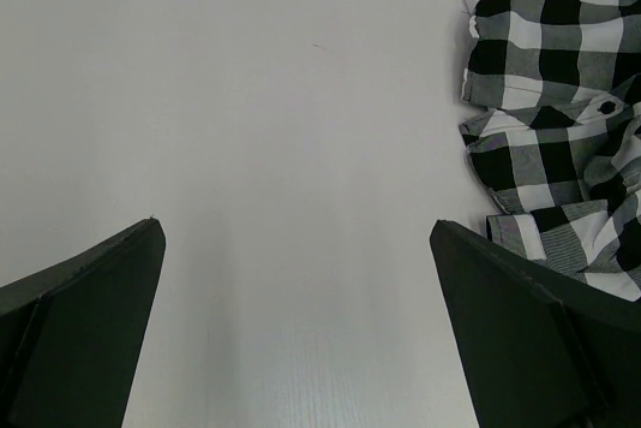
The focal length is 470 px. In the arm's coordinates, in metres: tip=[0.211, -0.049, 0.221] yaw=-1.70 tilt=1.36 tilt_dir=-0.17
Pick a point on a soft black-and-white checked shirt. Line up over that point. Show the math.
Soft black-and-white checked shirt: at (576, 148)
Spot straight below the gripper: (242, 338)
Offset right in the picture ≈ 0.321 m
Offset up in the picture ≈ 0.191 m
Picture right, in the arm's axes = (cos(yaw), sin(yaw)) = (cos(-1.70), sin(-1.70)) = (-0.129, -0.992)
Picture up, in the arm's axes = (-sin(yaw), cos(yaw)) = (0.992, -0.129)
Move = offset right · picture right + offset up · picture up = 0.321 · (-0.129, -0.992) + 0.191 · (0.992, -0.129) = (0.148, -0.343) m
New position = tip + move = (0.211, -0.049) + (0.148, -0.343) = (0.359, -0.392) m
Length of the move = √(0.148² + (-0.343)²) = 0.374 m
Already lined up (within 0.02 m)? 0.374 ≥ 0.02, so no
